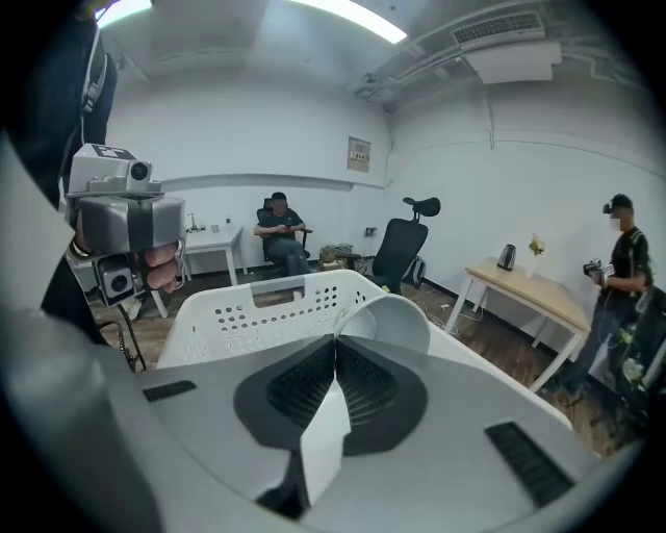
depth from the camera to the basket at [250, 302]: 20.5 cm
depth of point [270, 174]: 201.0 cm
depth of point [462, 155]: 152.5 cm
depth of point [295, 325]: 24.6 cm
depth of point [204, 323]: 17.6 cm
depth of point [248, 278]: 222.5 cm
